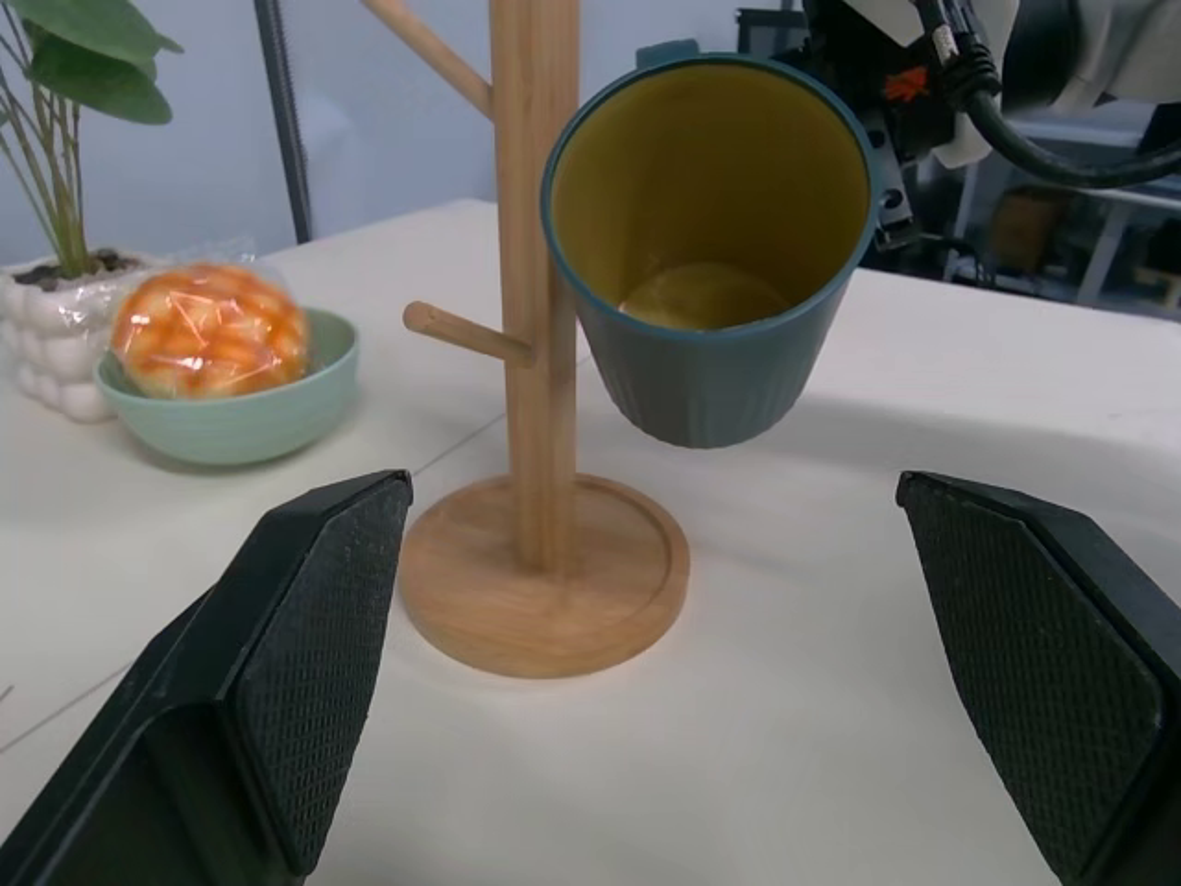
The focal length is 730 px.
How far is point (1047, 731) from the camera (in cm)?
7.0
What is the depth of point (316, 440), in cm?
42.5
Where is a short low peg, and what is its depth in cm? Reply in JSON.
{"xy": [454, 329], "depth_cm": 24.6}
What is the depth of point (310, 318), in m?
0.450
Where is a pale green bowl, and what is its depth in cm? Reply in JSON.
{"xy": [231, 397], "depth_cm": 36.3}
